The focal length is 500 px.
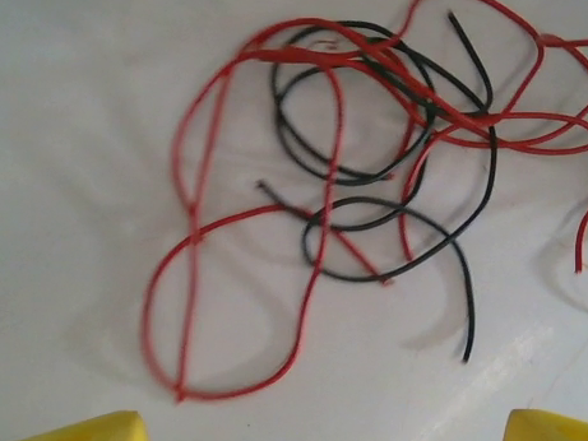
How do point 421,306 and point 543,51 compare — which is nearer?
point 421,306

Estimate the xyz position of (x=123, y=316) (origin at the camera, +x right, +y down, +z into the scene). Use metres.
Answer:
(-0.080, 0.045, 0.237)

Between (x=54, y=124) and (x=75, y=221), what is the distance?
0.158ft

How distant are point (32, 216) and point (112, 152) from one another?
4.8cm

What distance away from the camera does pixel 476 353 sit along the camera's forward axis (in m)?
0.25

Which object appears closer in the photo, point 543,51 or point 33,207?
point 33,207

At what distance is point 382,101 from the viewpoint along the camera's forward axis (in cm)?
26.2

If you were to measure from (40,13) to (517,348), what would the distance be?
290 millimetres

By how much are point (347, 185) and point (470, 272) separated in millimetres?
77

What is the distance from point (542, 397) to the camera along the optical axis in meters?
0.25

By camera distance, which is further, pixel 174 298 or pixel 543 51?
pixel 543 51

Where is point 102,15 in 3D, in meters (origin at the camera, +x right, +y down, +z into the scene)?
(-0.094, -0.101, 0.257)

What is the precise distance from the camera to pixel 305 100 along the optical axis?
0.848ft

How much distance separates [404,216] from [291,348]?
8.7 cm

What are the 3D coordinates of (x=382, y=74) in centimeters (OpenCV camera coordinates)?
(4.5, -7.4, 25.9)

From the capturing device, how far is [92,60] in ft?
0.83

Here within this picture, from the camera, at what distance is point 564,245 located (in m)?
0.26

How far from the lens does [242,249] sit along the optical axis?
0.805ft

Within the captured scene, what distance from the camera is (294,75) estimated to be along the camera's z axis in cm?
25.9

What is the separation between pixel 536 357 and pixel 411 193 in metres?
0.11

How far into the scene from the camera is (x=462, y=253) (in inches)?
9.93
